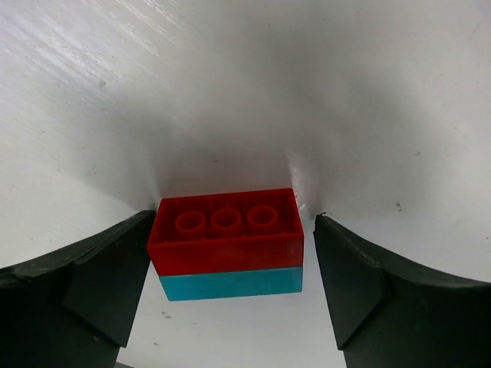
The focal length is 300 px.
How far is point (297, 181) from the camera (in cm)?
14.2
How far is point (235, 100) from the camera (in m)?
0.119
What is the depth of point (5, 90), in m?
0.115
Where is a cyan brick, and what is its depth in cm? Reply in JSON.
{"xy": [231, 284], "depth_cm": 13.5}
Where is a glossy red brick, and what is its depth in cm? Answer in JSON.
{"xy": [227, 238], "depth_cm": 12.5}
